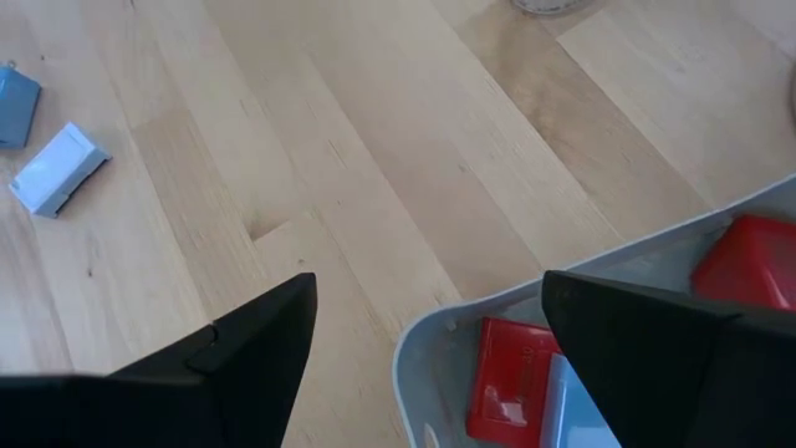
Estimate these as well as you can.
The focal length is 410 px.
Question: Would a rightward sideways sweep of the gripper, in the camera's view, be the direction that could clip the light-blue block at pixel (70, 157)?
Answer: No

Question: Counting pixel rows from the top of the image, which of the red block at pixel (518, 347) or the light-blue block at pixel (70, 157) has the lower row index?
Answer: The light-blue block

Question: To reach the red block at pixel (518, 347) starting at the light-blue block at pixel (70, 157), which would be the wrong way to move in the image, left or right?
Answer: Left

Question: A shout from the camera bounces off each object. Which of the light-blue block at pixel (70, 157) or the red block at pixel (518, 347) sends its echo back quicker?
Answer: The red block

Question: The red block at pixel (518, 347) sits toward which compass direction, east or west, if this photo was taken with the camera level and looking north?
Answer: East

